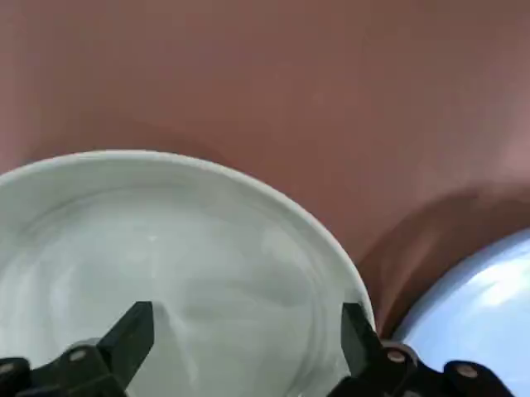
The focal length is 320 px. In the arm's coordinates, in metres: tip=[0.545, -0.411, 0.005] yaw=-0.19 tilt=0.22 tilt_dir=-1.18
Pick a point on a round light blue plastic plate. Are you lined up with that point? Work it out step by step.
Round light blue plastic plate: pixel (480, 306)
Spot straight below the gripper: (249, 307)
Gap right in the image ≈ 0.119 m
Gap up in the image ≈ -0.007 m
Image right, in the arm's axes = (cos(yaw), sin(yaw)) = (cos(-0.19), sin(-0.19)) = (0.982, -0.189)
Image up, in the arm's axes = (-sin(yaw), cos(yaw)) = (0.189, 0.982)
Move = gap right × image right + gap up × image up = 0.119 × (0.982, -0.189) + (-0.007) × (0.189, 0.982) = (0.116, -0.029) m
Target = tip + move = (0.545, -0.411) + (0.116, -0.029) = (0.661, -0.440) m
Length of the move = √(0.116² + (-0.029)²) = 0.120 m
Lined up (within 0.02 m)? 0.120 ≥ 0.02, so no
